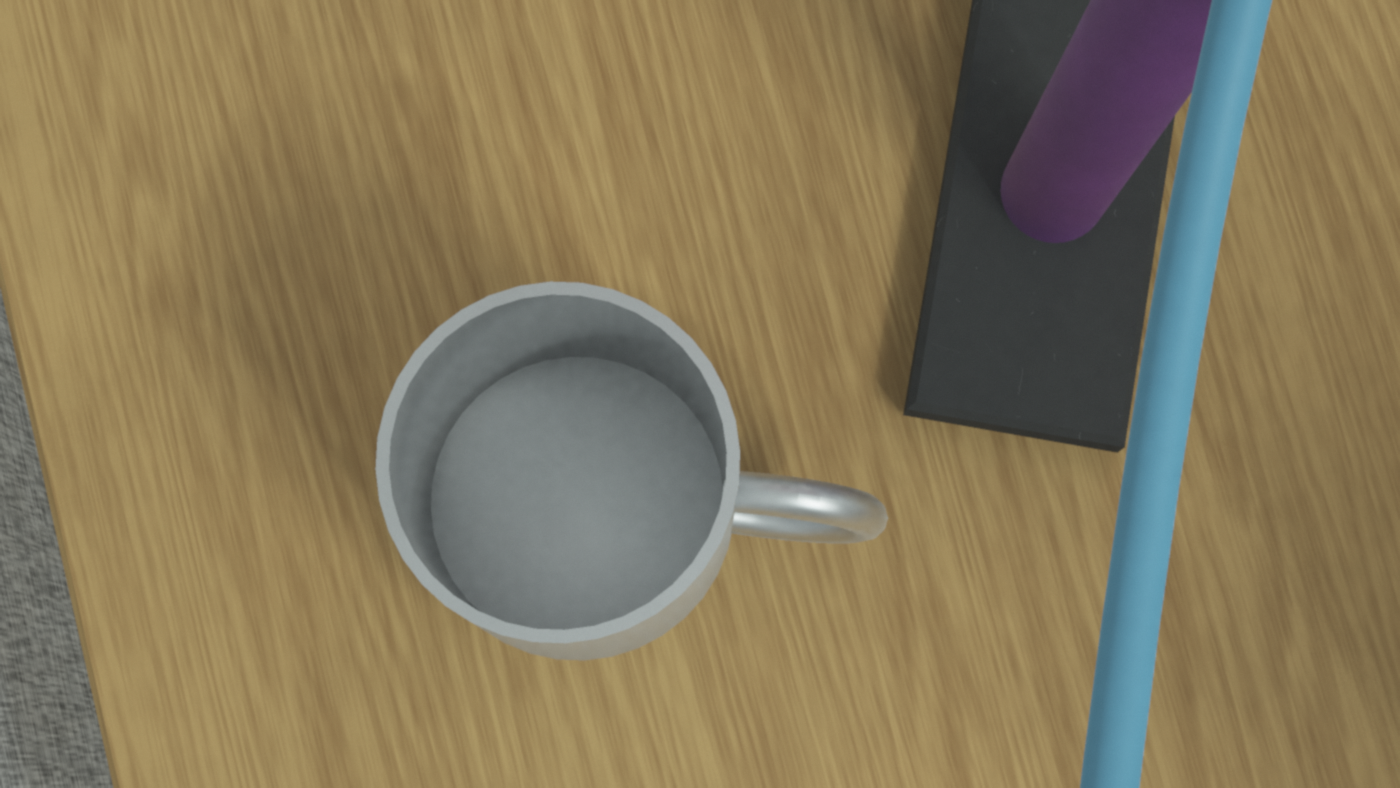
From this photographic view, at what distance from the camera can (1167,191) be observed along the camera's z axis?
0.647 meters

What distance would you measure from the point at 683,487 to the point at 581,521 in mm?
28

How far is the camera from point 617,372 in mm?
636

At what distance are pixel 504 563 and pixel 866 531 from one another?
10.7cm

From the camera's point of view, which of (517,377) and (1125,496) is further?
(517,377)

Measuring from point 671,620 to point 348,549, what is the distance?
9.2 cm

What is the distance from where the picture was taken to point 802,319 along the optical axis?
2.106 feet

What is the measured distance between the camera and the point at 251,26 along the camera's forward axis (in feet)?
2.146

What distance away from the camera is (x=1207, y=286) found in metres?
0.396

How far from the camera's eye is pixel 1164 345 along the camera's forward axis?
39.5 cm

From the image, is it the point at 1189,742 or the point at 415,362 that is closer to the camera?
the point at 415,362

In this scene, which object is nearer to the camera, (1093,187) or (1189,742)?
(1093,187)

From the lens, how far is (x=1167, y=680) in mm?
627

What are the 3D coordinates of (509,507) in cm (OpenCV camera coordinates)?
(-5.0, 3.0, 63.0)

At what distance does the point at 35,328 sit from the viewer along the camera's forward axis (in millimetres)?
642

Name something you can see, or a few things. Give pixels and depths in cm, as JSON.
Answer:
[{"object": "mug", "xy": [579, 472], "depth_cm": 63.2}]

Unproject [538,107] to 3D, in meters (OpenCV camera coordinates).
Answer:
(-0.043, -0.077, 0.651)

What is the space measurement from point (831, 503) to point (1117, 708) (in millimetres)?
178
